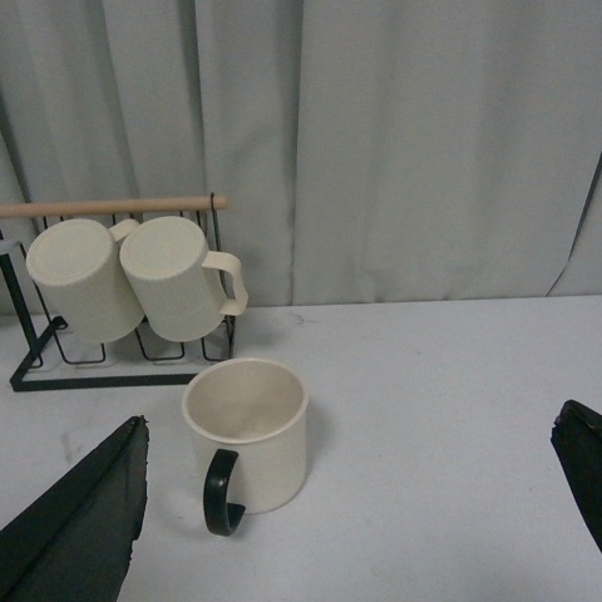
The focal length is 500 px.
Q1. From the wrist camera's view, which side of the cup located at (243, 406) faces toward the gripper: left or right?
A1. right

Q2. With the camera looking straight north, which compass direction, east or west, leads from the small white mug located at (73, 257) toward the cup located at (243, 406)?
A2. east

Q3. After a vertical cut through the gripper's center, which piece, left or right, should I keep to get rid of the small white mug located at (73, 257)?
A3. right

